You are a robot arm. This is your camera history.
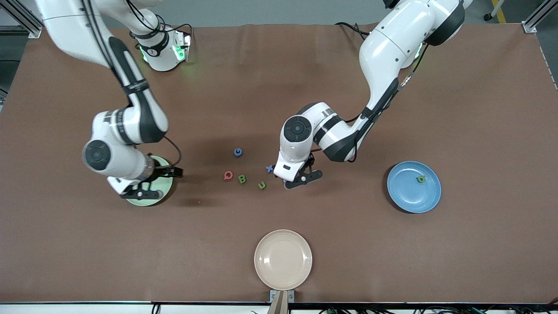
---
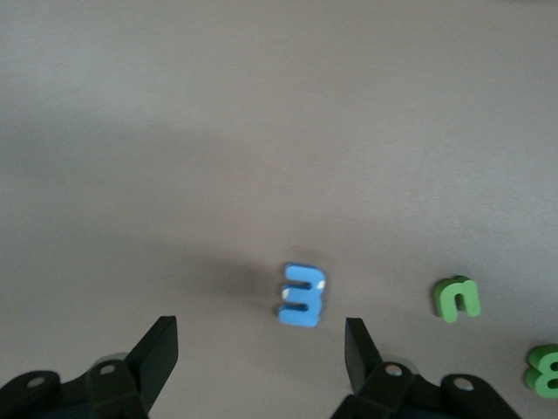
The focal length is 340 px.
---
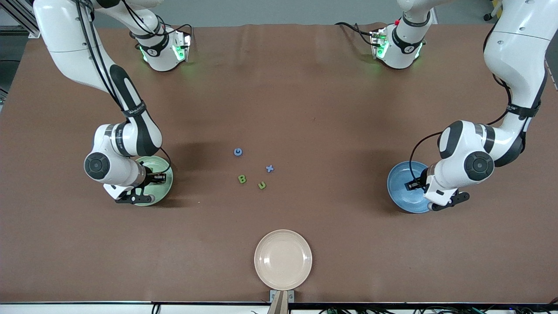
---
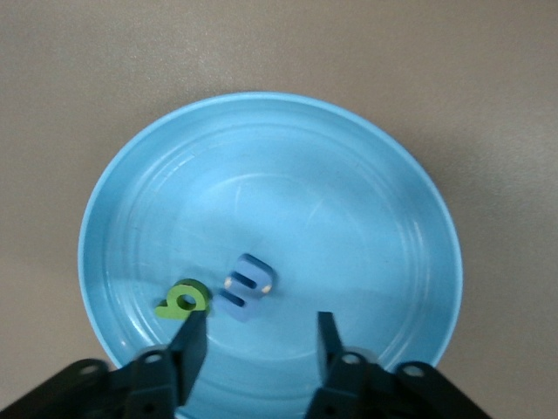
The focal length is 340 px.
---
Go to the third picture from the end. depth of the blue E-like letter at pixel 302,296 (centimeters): 20.2
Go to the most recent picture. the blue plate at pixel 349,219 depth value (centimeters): 18.6
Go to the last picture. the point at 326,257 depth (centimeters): 19.4
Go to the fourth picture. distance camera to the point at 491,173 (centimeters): 17.8
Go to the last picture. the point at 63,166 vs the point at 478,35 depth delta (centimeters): 3.3
